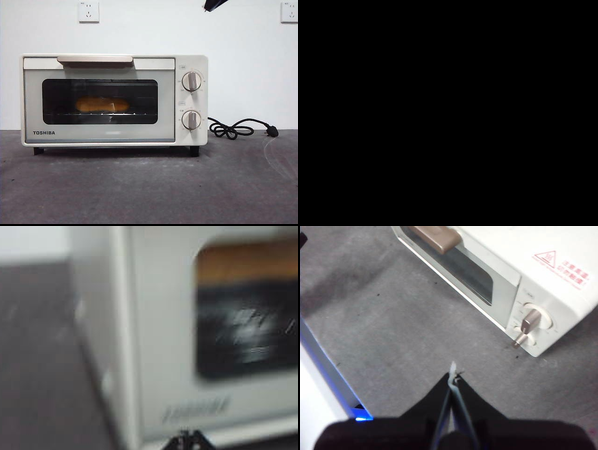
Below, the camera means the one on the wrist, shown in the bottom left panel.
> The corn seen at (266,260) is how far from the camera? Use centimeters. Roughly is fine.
about 26 cm
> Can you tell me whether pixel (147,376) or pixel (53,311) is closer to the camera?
pixel (147,376)
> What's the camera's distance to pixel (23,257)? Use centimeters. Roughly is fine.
about 72 cm
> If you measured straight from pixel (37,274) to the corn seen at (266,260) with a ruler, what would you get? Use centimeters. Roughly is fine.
about 46 cm
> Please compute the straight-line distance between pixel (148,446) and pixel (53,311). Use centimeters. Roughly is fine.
about 30 cm
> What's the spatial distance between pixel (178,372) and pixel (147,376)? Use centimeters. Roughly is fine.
about 2 cm
